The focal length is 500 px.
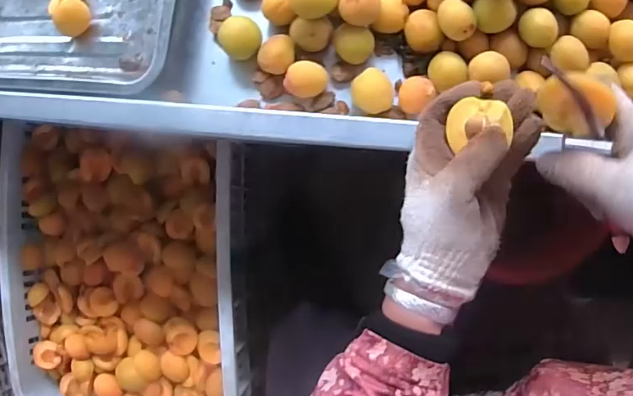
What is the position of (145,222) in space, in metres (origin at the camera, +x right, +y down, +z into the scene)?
(-0.232, 0.037, 0.657)

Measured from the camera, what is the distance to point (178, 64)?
50.3 centimetres

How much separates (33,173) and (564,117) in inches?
27.04

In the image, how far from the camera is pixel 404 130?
0.424m

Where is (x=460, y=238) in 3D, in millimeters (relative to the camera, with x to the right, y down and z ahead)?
(95, 28, 324)

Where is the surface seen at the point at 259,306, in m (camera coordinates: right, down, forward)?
(-0.087, 0.166, 0.757)

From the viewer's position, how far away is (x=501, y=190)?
0.354m

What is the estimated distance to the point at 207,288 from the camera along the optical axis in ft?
2.124

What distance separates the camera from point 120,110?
439mm

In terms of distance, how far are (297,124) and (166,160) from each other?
12.38 inches

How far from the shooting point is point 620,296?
74.7 cm

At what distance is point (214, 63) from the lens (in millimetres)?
500

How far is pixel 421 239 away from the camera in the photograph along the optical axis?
1.093 feet

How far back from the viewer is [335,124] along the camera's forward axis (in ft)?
1.371
